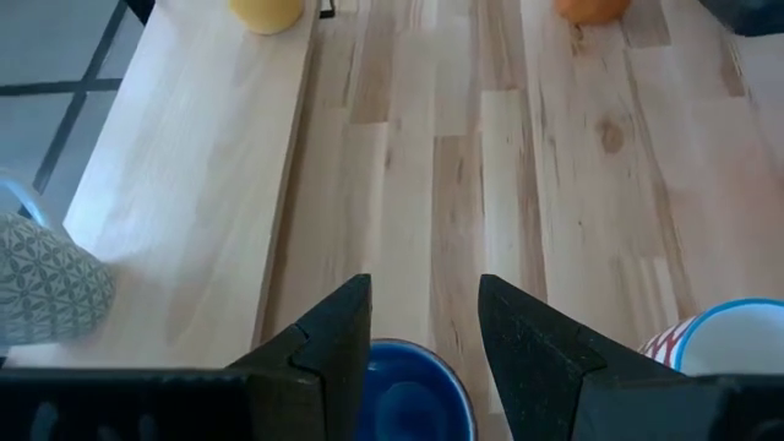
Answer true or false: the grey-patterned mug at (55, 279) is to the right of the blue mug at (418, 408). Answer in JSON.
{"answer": "false"}
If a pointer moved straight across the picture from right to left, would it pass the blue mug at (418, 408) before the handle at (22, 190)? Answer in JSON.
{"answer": "yes"}
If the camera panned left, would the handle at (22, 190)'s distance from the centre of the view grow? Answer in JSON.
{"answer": "no"}
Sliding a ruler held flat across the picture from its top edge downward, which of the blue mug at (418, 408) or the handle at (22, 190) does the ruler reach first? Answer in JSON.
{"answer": "the handle"}
